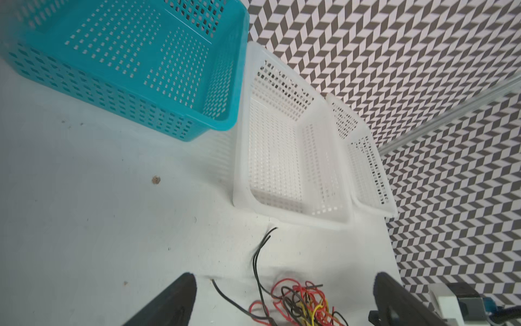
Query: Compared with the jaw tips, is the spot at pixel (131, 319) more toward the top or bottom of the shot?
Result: Bottom.
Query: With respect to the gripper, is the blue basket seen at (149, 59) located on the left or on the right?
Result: Left.
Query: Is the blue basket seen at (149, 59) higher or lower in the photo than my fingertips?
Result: Higher.
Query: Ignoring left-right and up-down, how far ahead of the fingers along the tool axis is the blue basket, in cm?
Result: 32.5 cm.
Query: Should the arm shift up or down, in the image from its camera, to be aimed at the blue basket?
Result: Up.
